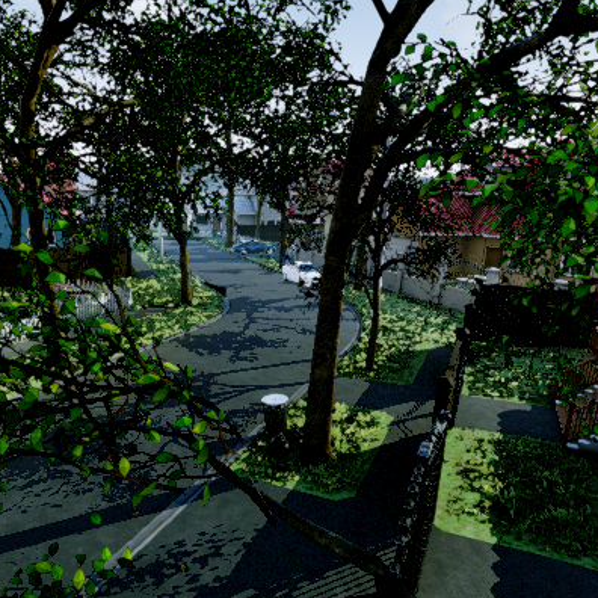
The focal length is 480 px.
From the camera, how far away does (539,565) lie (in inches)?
299

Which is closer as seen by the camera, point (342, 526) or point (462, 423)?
point (342, 526)

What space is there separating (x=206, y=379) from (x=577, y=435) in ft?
32.8

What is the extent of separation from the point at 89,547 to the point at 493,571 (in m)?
6.41

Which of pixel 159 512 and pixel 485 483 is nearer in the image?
pixel 159 512

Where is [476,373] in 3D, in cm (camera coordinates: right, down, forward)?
(582, 258, 1664)

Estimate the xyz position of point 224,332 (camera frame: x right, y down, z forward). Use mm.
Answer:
(-3337, 1543, 20716)

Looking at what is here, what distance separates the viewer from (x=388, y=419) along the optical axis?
12.8 m

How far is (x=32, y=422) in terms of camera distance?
1.64 metres

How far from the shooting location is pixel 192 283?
32.9m

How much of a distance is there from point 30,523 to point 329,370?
627cm

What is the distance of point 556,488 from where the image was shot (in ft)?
32.3

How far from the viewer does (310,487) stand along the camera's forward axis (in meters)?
9.46

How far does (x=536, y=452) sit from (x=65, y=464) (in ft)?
34.4

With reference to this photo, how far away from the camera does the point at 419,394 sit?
14584 mm

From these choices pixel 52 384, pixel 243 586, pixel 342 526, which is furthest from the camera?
pixel 342 526

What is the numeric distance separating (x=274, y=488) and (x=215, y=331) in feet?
40.1

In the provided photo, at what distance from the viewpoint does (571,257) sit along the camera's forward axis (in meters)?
1.76

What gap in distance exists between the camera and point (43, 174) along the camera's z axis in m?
24.7

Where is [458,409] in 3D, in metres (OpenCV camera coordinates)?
(4.32, 3.13, 13.62)

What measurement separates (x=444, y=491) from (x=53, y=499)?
24.9ft

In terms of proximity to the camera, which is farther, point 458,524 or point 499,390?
point 499,390

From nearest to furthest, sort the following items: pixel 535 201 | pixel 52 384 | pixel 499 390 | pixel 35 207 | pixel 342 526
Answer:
pixel 52 384, pixel 342 526, pixel 535 201, pixel 35 207, pixel 499 390
